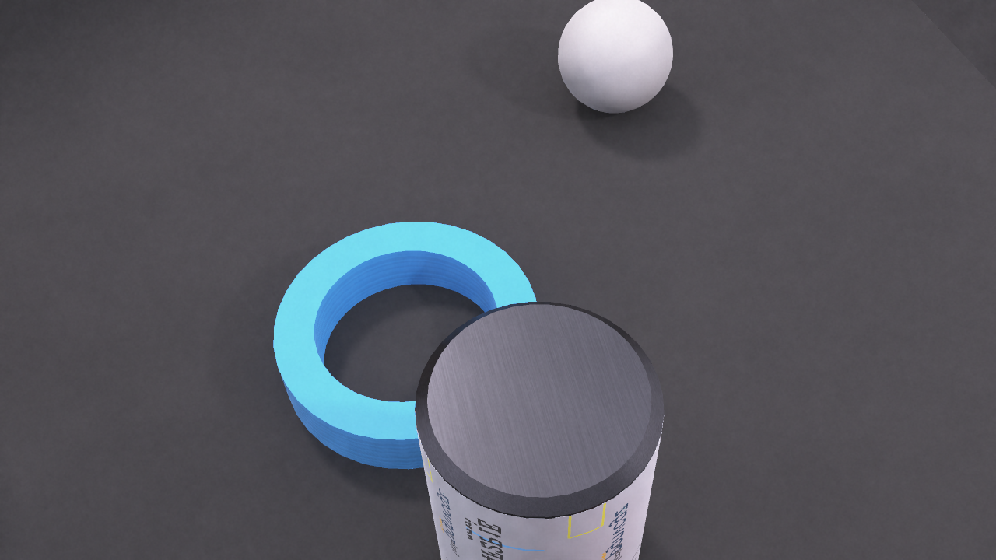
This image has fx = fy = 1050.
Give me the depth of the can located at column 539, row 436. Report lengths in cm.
30.1 cm
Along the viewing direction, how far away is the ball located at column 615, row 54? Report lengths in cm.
49.5 cm
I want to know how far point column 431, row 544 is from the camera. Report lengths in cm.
39.9 cm
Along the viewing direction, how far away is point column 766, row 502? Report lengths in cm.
40.5 cm
